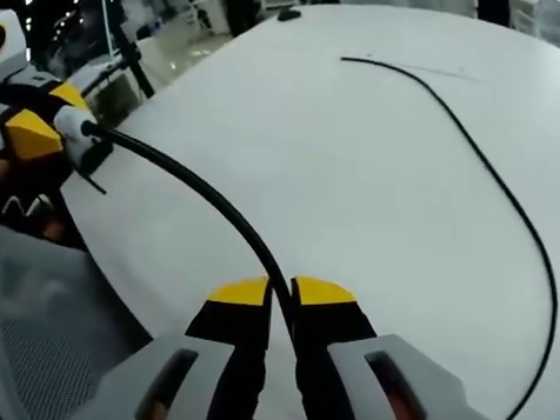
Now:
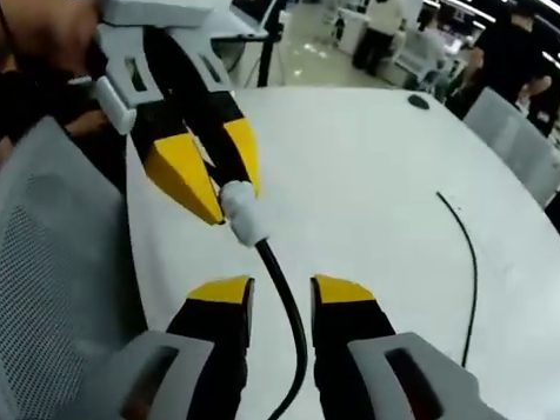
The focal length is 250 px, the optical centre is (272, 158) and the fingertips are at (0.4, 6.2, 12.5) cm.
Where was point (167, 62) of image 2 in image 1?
[12, 94]
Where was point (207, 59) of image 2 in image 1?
[37, 76]
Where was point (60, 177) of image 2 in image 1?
[24, 264]
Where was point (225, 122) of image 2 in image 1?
[50, 92]
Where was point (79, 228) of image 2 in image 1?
[66, 304]
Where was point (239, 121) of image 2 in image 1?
[62, 86]
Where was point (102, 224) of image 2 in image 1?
[80, 284]
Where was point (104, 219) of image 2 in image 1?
[79, 279]
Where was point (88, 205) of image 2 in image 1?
[58, 272]
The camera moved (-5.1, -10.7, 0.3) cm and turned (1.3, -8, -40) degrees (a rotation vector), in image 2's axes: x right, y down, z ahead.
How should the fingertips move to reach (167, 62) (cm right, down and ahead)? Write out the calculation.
Match in image 1: (12, 94)
Lens distortion: too large to triangulate
Estimated depth ≈ 14.3 cm
Right of the camera ≈ -6.8 cm
Down from the camera ≈ -6.2 cm
From the fingertips = (right, down, depth) - fingertips = (-6.8, -6.2, 14.3) - (0.4, 6.2, 12.5) = (-7.2, -12.4, 1.8) cm
Is that point where the fingertips would close? no
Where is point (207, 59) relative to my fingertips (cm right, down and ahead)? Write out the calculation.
Match in image 1: (37, 76)
Lens distortion: too large to triangulate
Estimated depth ≈ 14.9 cm
Right of the camera ≈ -4.2 cm
Down from the camera ≈ -6.4 cm
From the fingertips = (right, down, depth) - fingertips = (-4.2, -6.4, 14.9) - (0.4, 6.2, 12.5) = (-4.6, -12.6, 2.4) cm
Is that point where the fingertips would close? no
